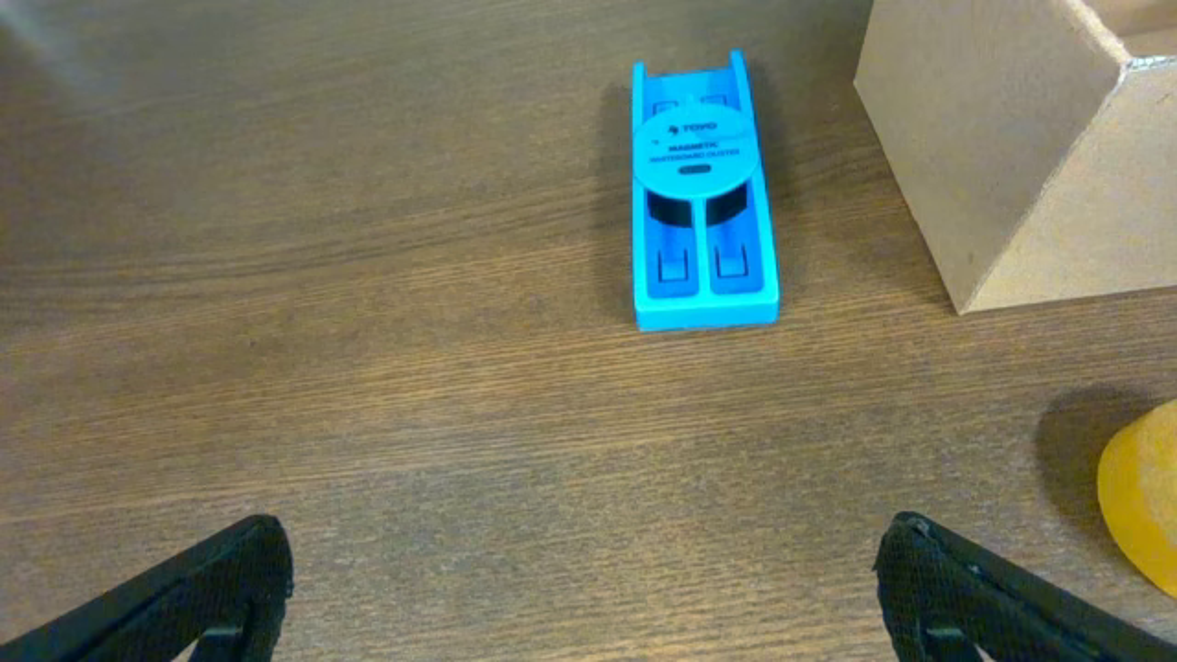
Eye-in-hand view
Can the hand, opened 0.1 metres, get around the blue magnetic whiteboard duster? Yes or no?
Yes.

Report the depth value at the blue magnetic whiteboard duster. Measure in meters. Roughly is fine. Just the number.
0.22

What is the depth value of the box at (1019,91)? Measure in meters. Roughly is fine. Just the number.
0.16

